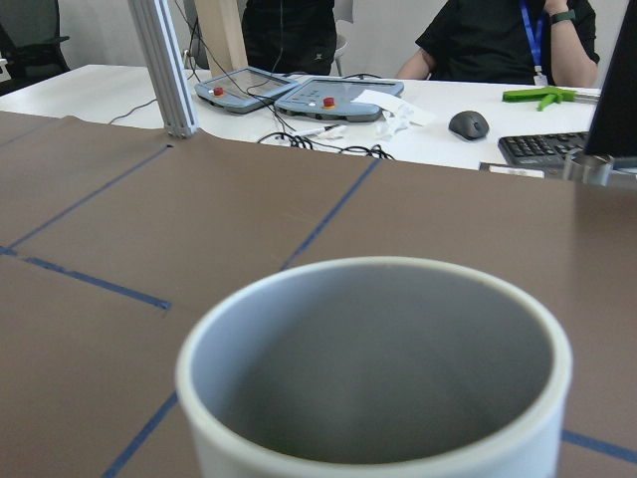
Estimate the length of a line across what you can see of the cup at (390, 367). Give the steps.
Physical span ≈ 7.9 cm
Edge pixels: (176, 367), (570, 367)
Apparent span = 570 - 176 = 394 px
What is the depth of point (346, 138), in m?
1.055
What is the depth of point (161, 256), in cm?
59.2
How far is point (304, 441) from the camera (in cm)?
13.0
